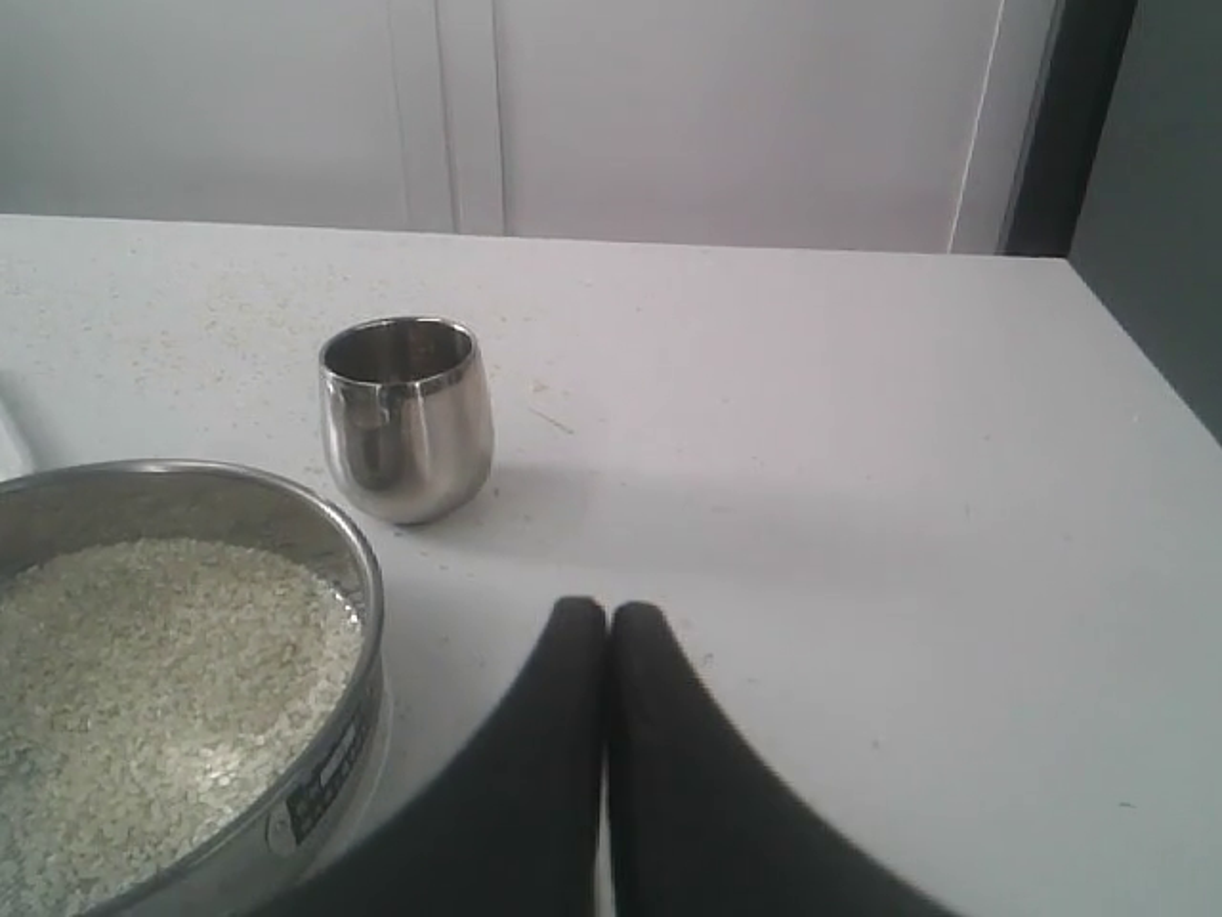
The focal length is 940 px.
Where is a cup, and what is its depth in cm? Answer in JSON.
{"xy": [403, 419], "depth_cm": 38.4}
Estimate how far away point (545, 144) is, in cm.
106.0
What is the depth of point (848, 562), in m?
0.40
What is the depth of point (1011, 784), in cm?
30.4
